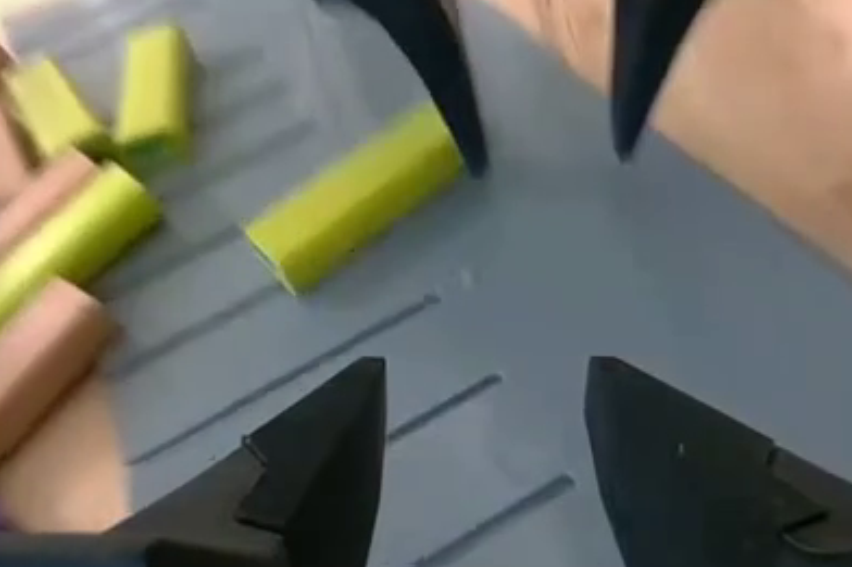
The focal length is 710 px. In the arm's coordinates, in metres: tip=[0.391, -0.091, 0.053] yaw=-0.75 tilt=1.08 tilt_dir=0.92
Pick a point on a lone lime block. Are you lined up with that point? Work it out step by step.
Lone lime block: pixel (355, 196)
Going straight down, the gripper lands at: (529, 544)
Error right in the picture ~ -0.044 m
Error up in the picture ~ 0.106 m
Picture right, in the arm's axes = (cos(yaw), sin(yaw)) = (cos(-0.75), sin(-0.75)) = (0.732, -0.682)
Picture up, in the arm's axes = (-sin(yaw), cos(yaw)) = (0.682, 0.732)
Move = error right * picture right + error up * picture up = -0.044 * (0.732, -0.682) + 0.106 * (0.682, 0.732) = (0.040, 0.108) m
Target = tip + move = (0.391, -0.091) + (0.040, 0.108) = (0.431, 0.017) m
Distance to move = sqrt(0.040**2 + 0.108**2) = 0.115 m
Lined up (within 0.02 m)? 0.115 >= 0.02, so no
